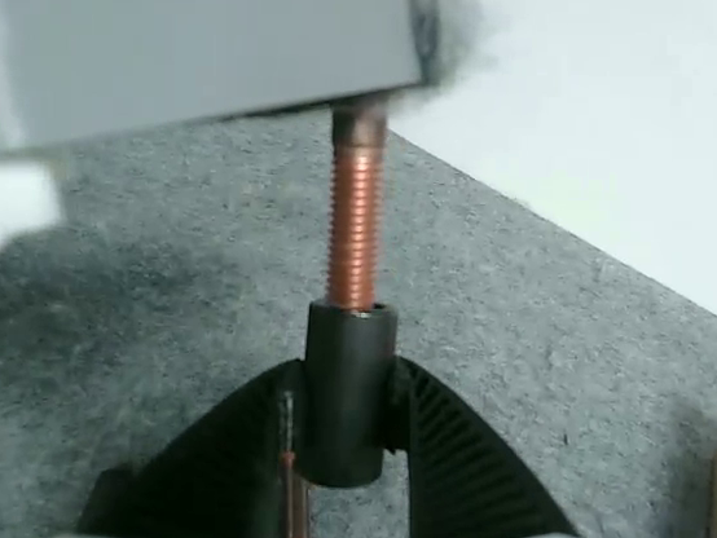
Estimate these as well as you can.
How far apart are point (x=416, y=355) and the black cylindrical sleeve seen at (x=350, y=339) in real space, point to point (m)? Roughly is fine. A straight line from point (x=416, y=355) to the black cylindrical sleeve seen at (x=350, y=339) would be 0.19 meters long.
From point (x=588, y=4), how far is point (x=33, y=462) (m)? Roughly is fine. Point (x=588, y=4) and point (x=33, y=462) sit about 0.43 meters from each other.
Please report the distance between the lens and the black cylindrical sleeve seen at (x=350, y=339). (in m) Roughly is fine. The black cylindrical sleeve seen at (x=350, y=339) lies at roughly 0.12 meters from the camera.
